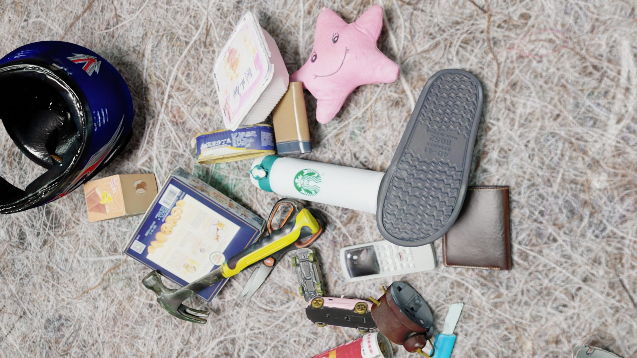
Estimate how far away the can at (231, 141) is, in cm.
79.1
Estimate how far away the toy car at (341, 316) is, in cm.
73.4
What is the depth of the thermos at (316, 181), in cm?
73.2
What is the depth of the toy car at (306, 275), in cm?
76.2
